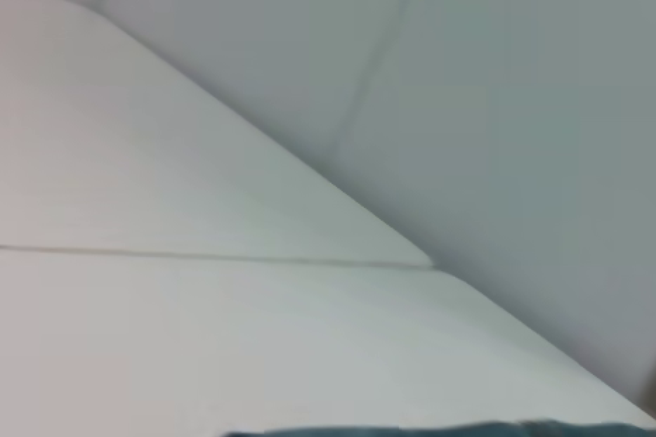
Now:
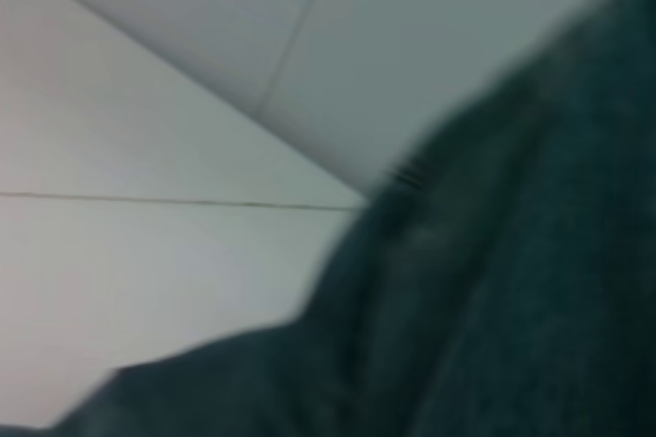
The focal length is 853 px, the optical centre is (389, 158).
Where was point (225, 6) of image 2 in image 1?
[292, 59]
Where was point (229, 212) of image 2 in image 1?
[310, 267]
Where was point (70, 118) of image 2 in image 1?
[164, 170]
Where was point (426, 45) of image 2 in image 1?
[487, 108]
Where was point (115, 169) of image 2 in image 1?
[209, 222]
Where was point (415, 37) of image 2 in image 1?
[476, 99]
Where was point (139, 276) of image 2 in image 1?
[247, 332]
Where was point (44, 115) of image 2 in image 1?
[142, 168]
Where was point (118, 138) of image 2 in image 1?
[206, 190]
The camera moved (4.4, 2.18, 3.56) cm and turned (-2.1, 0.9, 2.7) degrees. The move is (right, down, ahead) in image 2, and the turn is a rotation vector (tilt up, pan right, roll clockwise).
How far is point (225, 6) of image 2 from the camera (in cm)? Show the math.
In image 1: (292, 59)
Lens distortion: small
Without the rotation = (292, 59) rotated by (2.1, -0.9, -2.7) degrees = (273, 32)
Parallax in x = 273 − 225 = 48 px
Pixels from centre = 273 − 389 = -116 px
Depth = (focal length × move right − pixels from centre × move ahead) ÷ parallax = (853 × 4.4 − (-116) × 3.56) ÷ 48 = (3753.2 − (-412.96)) ÷ 48 = 4166.16 ÷ 48 = 86.8 cm
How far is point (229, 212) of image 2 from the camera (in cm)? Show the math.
In image 1: (310, 267)
Lens distortion: small
Without the rotation = (310, 267) rotated by (2.1, -0.9, -2.7) degrees = (301, 239)
Parallax in x = 301 − 229 = 72 px
Pixels from centre = 301 − 389 = -88 px
Depth = (focal length × move right − pixels from centre × move ahead) ÷ parallax = (853 × 4.4 − (-88) × 3.56) ÷ 72 = (3753.2 − (-313.28)) ÷ 72 = 4066.48 ÷ 72 = 56.5 cm
